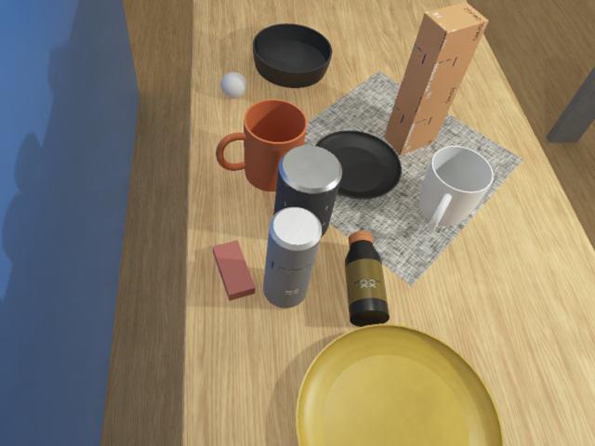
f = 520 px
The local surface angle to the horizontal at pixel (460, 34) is 90°.
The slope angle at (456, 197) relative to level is 90°.
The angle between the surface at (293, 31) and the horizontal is 85°.
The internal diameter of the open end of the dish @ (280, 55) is 5 in.
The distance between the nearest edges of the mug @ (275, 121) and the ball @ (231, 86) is 4 in.
